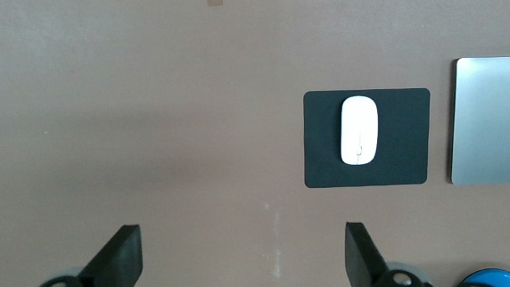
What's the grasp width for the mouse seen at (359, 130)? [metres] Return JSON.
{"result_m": 0.059}

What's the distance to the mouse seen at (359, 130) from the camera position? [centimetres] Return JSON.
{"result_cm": 55.9}

